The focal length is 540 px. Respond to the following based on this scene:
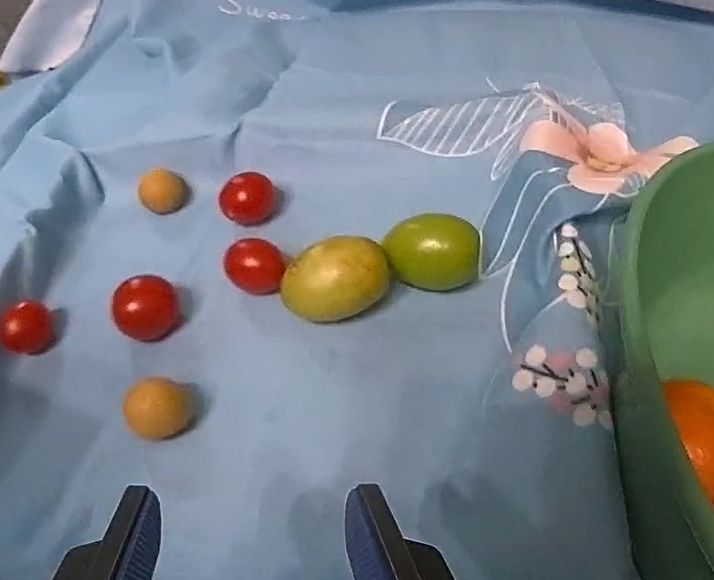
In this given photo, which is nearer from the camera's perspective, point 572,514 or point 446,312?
point 572,514

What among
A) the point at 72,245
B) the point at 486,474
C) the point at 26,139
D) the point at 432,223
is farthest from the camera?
the point at 26,139

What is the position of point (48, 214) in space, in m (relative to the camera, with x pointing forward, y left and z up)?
(0.281, 0.178, 0.049)

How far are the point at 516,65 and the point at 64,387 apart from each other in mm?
368

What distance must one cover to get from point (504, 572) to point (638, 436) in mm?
53

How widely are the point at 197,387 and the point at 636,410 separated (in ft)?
0.557

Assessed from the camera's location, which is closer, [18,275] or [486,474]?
[486,474]

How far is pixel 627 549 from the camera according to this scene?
5.00 inches

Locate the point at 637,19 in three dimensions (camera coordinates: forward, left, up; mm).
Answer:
(433, -282, 265)

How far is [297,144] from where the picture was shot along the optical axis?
300 mm

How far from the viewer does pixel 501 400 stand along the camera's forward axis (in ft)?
0.591

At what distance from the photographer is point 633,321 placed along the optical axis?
129mm

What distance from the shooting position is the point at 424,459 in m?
0.185

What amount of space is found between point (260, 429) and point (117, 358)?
0.084 meters

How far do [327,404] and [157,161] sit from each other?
0.641 feet

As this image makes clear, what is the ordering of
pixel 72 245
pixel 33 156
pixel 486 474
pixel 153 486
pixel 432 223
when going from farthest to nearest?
1. pixel 33 156
2. pixel 72 245
3. pixel 432 223
4. pixel 153 486
5. pixel 486 474

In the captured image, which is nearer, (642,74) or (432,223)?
(432,223)

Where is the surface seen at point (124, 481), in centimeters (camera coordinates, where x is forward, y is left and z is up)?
(19.1, 9.1, -7.5)

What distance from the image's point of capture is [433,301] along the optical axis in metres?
0.236

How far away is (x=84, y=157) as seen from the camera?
1.026 feet

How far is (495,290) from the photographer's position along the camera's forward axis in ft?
0.776

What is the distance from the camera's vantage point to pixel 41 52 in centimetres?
54.0

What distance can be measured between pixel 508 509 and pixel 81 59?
0.540m
